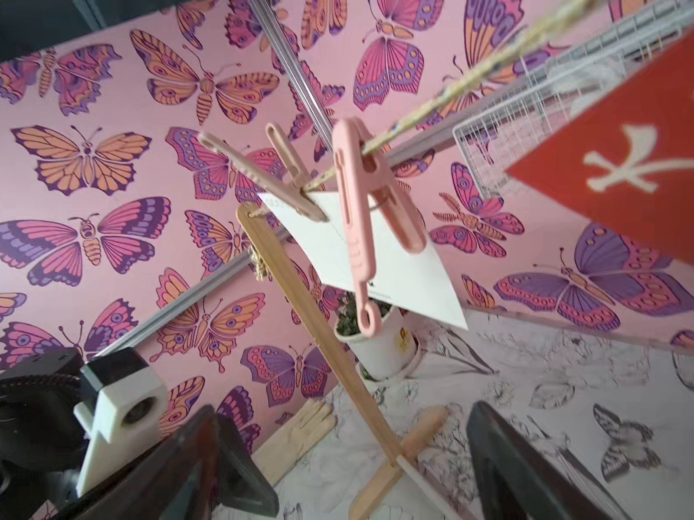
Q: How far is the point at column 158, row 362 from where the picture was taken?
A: 65.3 centimetres
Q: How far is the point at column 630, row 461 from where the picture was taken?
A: 35.2 centimetres
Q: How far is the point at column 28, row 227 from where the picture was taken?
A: 56.0 centimetres
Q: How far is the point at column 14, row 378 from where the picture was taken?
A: 21.3 centimetres
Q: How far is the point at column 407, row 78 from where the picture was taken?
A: 54.2 centimetres
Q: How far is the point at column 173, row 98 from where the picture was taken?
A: 66.2 centimetres
